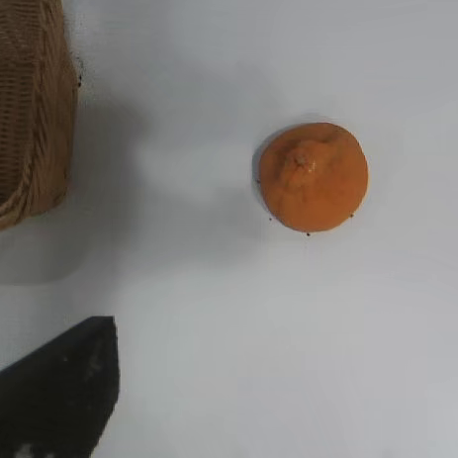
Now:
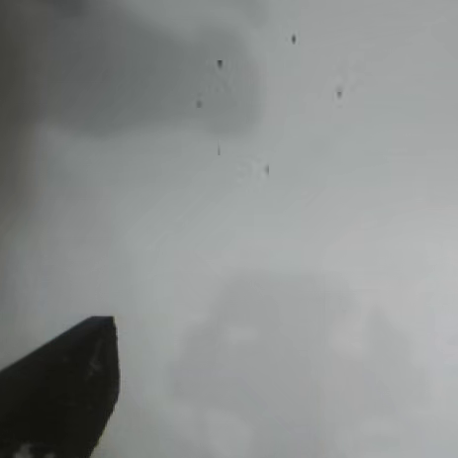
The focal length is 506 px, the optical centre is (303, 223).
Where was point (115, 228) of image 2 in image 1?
[177, 302]
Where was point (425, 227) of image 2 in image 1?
[442, 307]
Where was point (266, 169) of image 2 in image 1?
[306, 254]
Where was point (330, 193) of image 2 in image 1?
[359, 275]
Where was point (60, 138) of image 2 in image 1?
[145, 228]
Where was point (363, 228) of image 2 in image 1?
[388, 306]
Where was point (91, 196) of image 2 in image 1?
[161, 274]
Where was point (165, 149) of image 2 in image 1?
[226, 237]
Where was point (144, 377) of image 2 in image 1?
[185, 447]
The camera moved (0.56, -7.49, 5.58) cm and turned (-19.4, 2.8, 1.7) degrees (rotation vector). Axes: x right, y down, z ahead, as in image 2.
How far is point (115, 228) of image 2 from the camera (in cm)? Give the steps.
Same point in image 1: (177, 302)
Lens distortion: small
Corrected for the turn = (177, 302) rotated by (19.4, -2.8, -1.7) degrees = (150, 133)
Parallax in y = 133 − 228 = -95 px
Pixels from centre = 133 − 223 = -90 px
Depth = (focal length × move down − pixels from centre × move ahead) ÷ parallax = (506 × (-7.49) − (-90) × 5.58) ÷ (-95) = (-3789.94 − (-502.2)) ÷ (-95) = -3287.74 ÷ (-95) = 34.6 cm
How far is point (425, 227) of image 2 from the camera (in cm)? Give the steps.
Same point in image 1: (442, 307)
Lens distortion: small
Corrected for the turn = (442, 307) rotated by (19.4, -2.8, -1.7) degrees = (416, 130)
Parallax in y = 130 − 227 = -97 px
Pixels from centre = 130 − 223 = -93 px
Depth = (focal length × move down − pixels from centre × move ahead) ÷ parallax = (506 × (-7.49) − (-93) × 5.58) ÷ (-97) = (-3789.94 − (-518.94)) ÷ (-97) = -3271 ÷ (-97) = 33.7 cm
